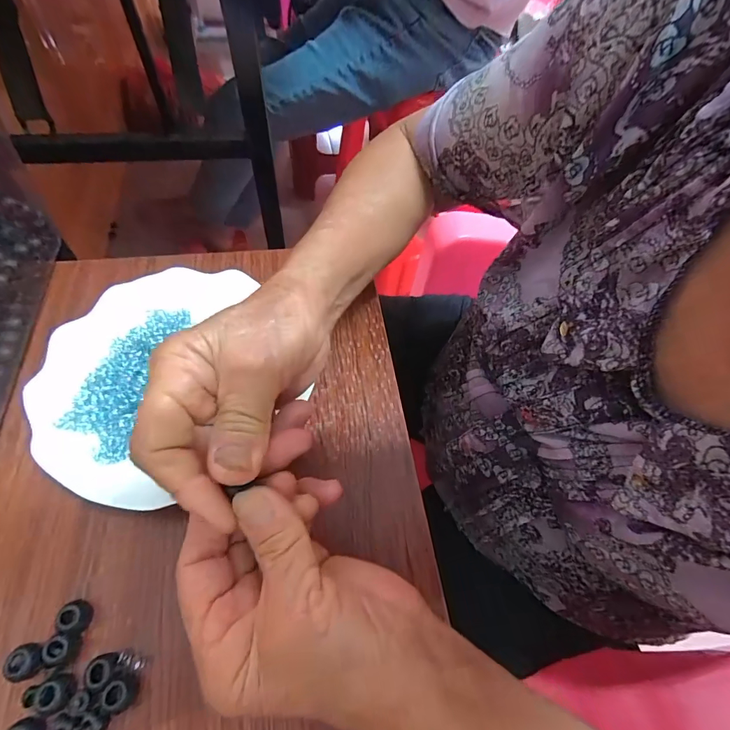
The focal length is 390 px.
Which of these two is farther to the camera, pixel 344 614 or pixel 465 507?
pixel 465 507

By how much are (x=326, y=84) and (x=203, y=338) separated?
63.9cm

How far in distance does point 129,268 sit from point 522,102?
340 mm

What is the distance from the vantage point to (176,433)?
161 millimetres

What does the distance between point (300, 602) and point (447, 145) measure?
0.28m

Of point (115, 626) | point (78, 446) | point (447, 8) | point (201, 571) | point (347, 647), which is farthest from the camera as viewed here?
point (447, 8)

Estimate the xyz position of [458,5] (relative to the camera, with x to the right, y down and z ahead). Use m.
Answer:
(0.135, -0.519, 0.565)

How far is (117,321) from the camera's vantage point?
0.984 feet

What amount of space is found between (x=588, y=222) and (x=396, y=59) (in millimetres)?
559

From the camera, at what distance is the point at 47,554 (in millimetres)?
237

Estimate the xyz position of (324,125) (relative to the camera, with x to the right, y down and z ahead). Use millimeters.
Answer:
(-72, -427, 698)

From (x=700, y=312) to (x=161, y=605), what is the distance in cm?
31.0

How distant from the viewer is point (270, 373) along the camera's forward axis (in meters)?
0.17

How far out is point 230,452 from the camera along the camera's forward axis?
0.531 feet

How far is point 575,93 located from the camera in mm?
190

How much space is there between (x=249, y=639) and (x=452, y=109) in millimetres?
310

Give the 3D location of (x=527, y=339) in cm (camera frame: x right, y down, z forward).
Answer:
(10.2, -1.6, 24.6)

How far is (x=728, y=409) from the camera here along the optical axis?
0.531 feet

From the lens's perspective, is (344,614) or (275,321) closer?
(344,614)

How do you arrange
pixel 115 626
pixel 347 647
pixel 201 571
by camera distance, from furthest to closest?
1. pixel 115 626
2. pixel 201 571
3. pixel 347 647

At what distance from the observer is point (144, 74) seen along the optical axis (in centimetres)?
142.3

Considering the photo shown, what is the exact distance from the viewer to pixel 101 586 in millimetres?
230
